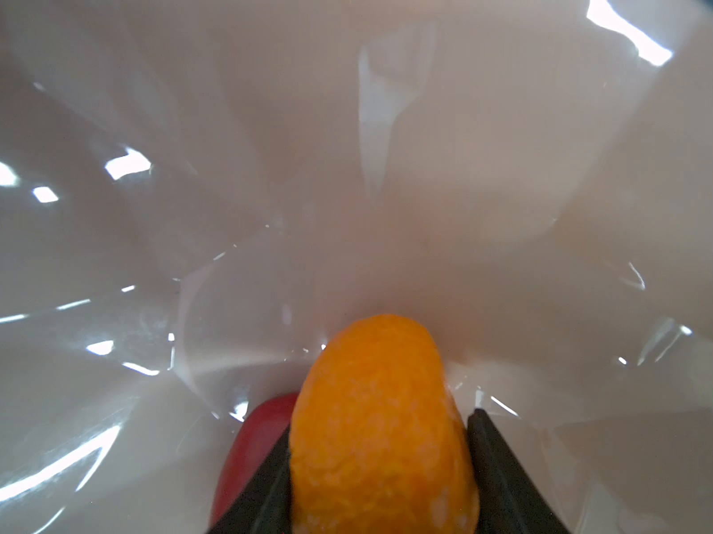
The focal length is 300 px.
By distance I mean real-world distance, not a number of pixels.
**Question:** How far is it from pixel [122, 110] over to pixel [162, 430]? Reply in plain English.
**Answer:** The actual distance between pixel [122, 110] and pixel [162, 430] is close to 94 millimeters.

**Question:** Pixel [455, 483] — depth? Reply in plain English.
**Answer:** The camera sees pixel [455, 483] at a depth of 63 millimeters.

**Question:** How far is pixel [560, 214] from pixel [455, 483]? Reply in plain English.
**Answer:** Pixel [455, 483] lies at a distance from pixel [560, 214] of about 59 millimeters.

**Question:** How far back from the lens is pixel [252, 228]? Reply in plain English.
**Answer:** Pixel [252, 228] is at a depth of 82 millimeters.

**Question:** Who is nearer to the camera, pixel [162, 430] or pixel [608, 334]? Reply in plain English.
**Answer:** The nearer to the camera, of pixel [162, 430] and pixel [608, 334], is pixel [608, 334].

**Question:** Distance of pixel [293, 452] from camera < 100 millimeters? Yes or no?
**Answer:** yes

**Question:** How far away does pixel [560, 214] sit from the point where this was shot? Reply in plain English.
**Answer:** The distance from the camera to pixel [560, 214] comes out to 62 millimeters.

